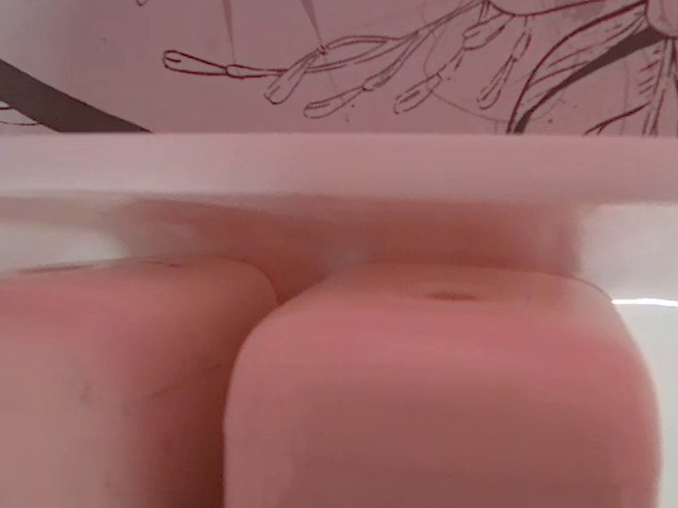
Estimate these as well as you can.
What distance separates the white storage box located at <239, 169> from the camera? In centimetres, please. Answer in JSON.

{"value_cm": 9.0}

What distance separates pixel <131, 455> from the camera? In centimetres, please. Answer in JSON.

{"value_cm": 9.2}

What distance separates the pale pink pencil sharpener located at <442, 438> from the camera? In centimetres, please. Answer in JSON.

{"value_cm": 7.2}

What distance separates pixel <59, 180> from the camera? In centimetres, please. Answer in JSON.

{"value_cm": 10.0}

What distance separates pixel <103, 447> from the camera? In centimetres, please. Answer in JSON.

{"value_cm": 9.0}

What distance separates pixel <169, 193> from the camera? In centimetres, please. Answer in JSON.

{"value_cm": 9.5}

